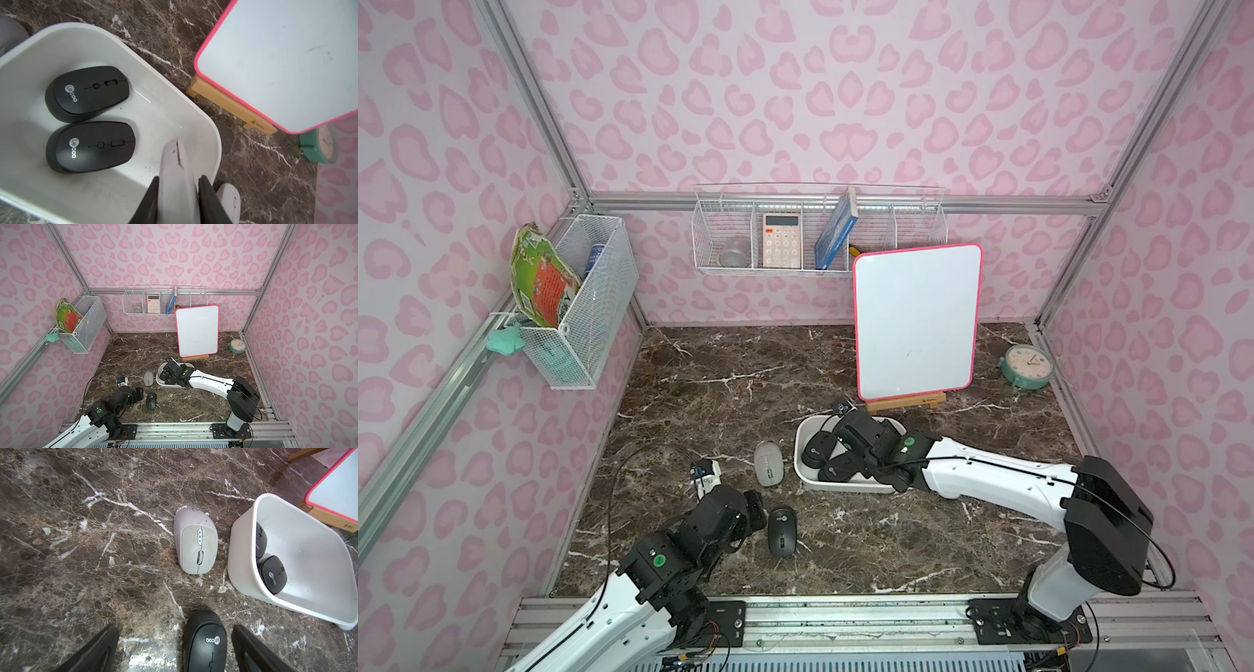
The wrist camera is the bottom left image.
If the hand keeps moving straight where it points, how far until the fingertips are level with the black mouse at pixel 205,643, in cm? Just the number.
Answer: 3.2
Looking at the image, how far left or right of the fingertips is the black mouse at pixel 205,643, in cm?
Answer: right: 3.8
